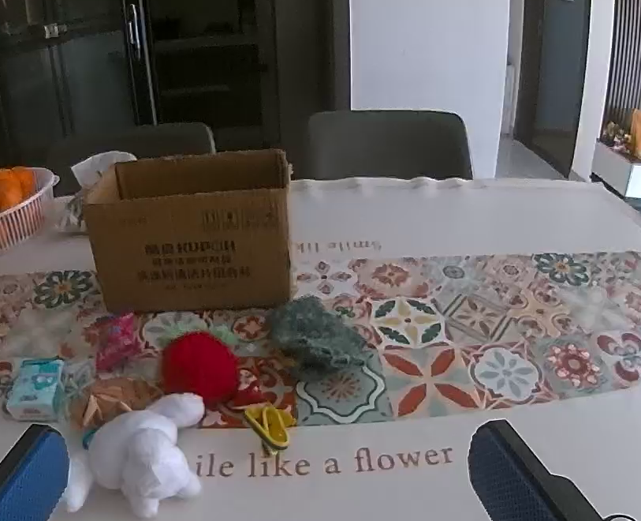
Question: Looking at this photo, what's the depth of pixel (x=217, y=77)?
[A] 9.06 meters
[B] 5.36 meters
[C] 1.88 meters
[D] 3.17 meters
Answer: C

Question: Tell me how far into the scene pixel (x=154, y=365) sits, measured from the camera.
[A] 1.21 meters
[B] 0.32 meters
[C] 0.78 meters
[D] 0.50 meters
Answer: D

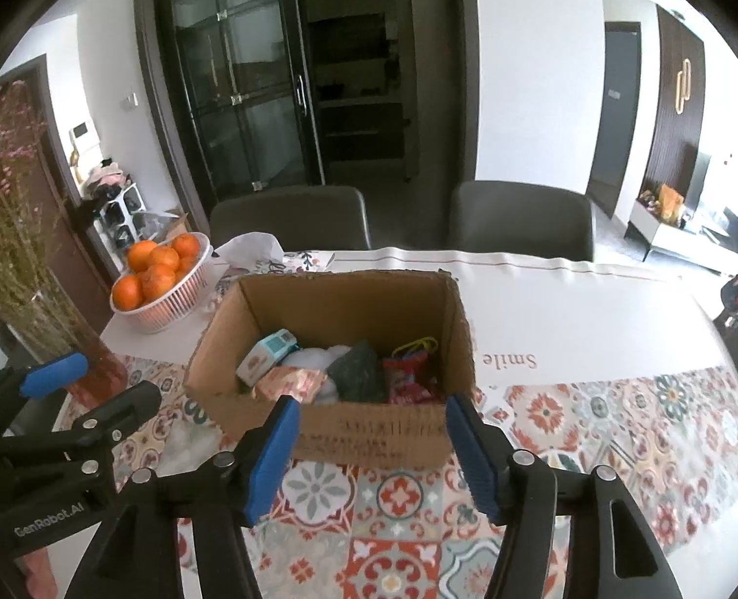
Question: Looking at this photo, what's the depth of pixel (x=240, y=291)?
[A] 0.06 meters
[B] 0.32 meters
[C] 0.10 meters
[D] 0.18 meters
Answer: B

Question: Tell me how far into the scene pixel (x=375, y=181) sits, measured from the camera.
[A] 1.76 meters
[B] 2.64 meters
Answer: B

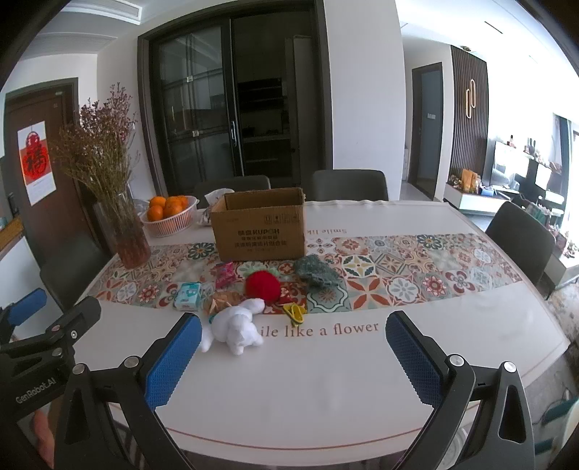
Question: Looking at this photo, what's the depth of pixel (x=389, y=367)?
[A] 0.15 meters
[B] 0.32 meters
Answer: B

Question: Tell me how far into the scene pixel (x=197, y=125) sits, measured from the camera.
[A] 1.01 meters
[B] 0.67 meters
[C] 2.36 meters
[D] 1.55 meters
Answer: D

